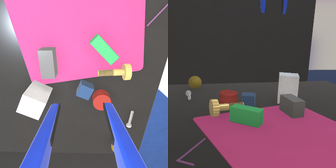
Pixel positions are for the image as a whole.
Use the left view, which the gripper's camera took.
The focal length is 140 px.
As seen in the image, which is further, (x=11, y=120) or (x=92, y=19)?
(x=11, y=120)

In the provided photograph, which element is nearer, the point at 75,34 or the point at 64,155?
the point at 75,34

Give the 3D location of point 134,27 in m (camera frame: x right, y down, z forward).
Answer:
(0.110, -0.124, 0.302)

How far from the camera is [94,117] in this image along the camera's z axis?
0.407m

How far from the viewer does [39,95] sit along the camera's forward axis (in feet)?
1.010

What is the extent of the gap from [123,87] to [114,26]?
0.156 m

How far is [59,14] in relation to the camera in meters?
0.289

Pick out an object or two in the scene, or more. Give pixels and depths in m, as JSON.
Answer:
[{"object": "bolt", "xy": [122, 71], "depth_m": 0.318}, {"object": "hex key", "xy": [157, 14], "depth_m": 0.292}, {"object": "cube", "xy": [85, 89], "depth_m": 0.330}, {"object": "block", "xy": [48, 62], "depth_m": 0.294}, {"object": "cylinder", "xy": [100, 98], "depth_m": 0.342}]

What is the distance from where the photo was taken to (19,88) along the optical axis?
363 millimetres

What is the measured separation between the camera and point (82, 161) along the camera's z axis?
612 millimetres

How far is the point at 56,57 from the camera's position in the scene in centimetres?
32.5

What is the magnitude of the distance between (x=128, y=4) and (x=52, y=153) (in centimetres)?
64.5

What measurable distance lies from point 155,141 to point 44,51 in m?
1.633

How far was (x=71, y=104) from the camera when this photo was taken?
0.387m

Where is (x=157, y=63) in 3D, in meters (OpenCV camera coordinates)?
(0.180, -0.051, 0.340)

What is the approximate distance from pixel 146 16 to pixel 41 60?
9.57 inches

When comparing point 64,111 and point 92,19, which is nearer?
point 92,19

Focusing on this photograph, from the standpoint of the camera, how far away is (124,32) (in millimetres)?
307
